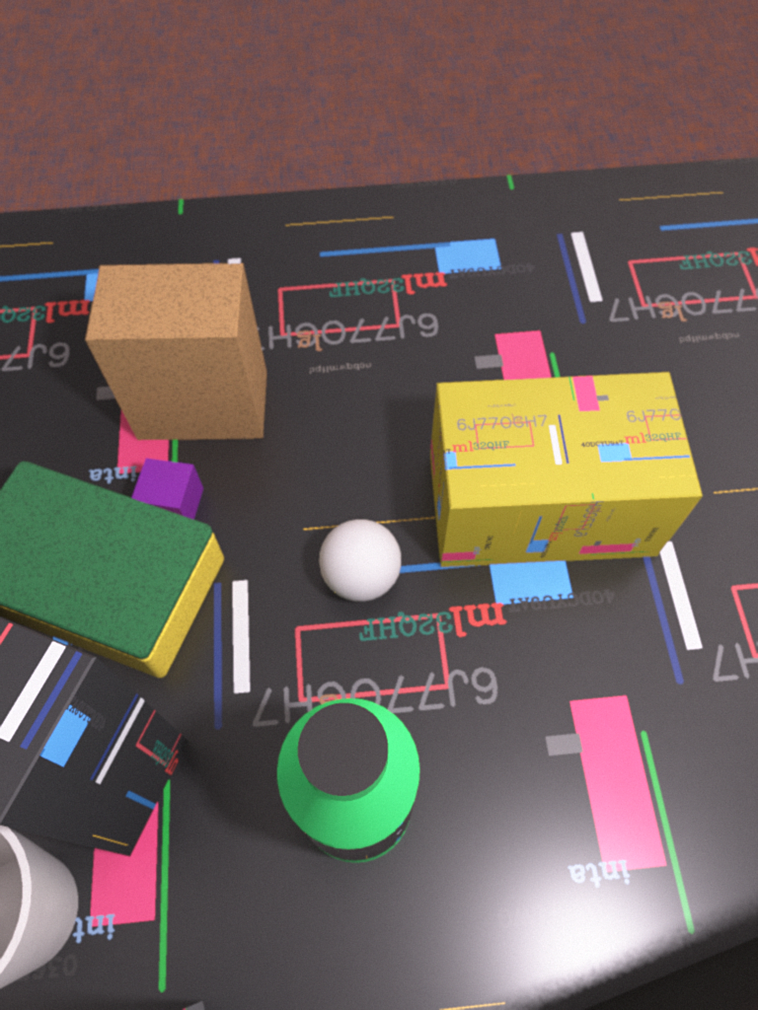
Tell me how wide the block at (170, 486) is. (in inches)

About 1.4 inches across.

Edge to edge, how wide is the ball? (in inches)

Somewhere near 1.6 inches.

